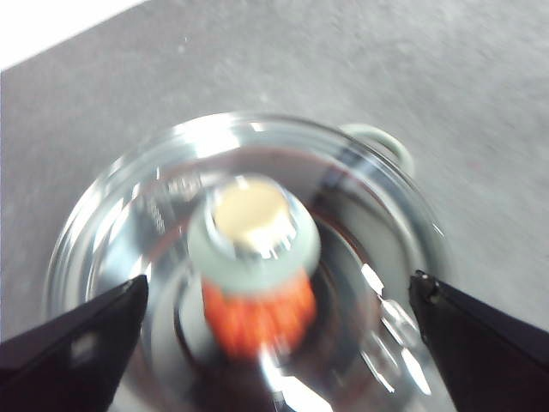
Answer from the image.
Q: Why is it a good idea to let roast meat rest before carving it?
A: Resting helps the meat keep more of its juices when it is cut.
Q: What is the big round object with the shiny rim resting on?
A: A grey surface
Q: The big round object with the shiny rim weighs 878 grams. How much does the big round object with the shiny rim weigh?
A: It weighs 878 grams.
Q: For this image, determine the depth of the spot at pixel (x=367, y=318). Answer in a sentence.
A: The camera is separated from the spot at pixel (x=367, y=318) by 11.6 inches.
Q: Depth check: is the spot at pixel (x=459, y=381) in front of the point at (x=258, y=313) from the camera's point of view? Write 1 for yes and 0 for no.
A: 1
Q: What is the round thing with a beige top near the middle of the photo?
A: It looks like the knob of a lid.
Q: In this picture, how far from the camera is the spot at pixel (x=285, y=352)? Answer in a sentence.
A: The distance between the lens and the spot at pixel (x=285, y=352) is 11.5 inches.
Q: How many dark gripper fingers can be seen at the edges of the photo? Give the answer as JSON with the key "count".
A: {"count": 2}
